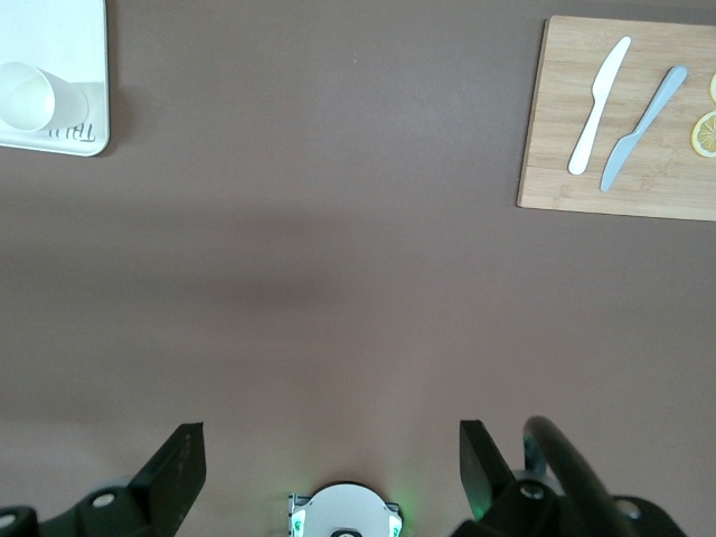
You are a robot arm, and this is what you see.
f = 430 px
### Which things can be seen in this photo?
A white cup on a white tray, a wooden board with two table knives and lemon slices, a grey-brown surface, and parts of the robot's gripper are in view.

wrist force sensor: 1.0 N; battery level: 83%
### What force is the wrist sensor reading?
The wrist force sensor reads 1.0 N.

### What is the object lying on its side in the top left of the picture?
A white cup

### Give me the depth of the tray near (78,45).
55.1 centimetres.

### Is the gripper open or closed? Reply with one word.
Open

